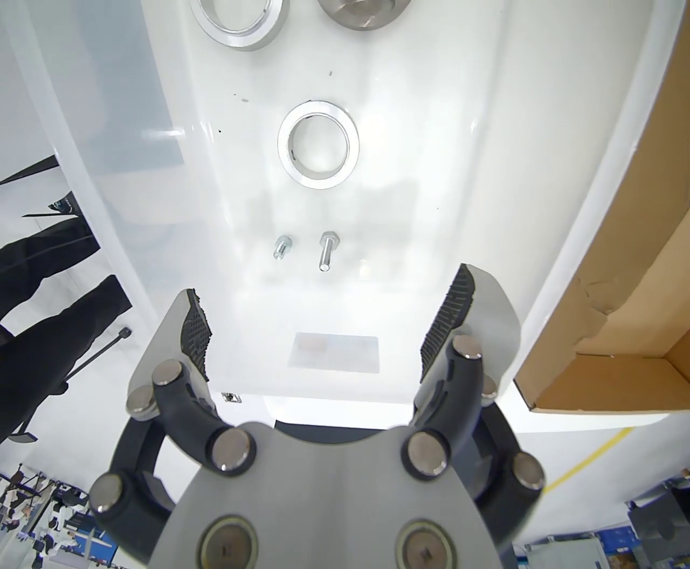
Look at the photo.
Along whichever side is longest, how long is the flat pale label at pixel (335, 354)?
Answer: Looks like 2.4in.
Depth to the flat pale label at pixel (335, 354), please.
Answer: Roughly 7.0in from the viewpoint.
